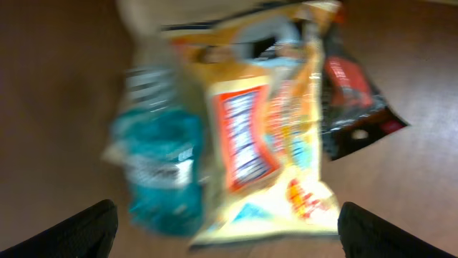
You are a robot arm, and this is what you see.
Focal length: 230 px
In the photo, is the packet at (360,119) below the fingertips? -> No.
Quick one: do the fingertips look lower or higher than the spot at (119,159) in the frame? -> Lower.
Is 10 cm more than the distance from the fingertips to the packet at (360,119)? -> No.
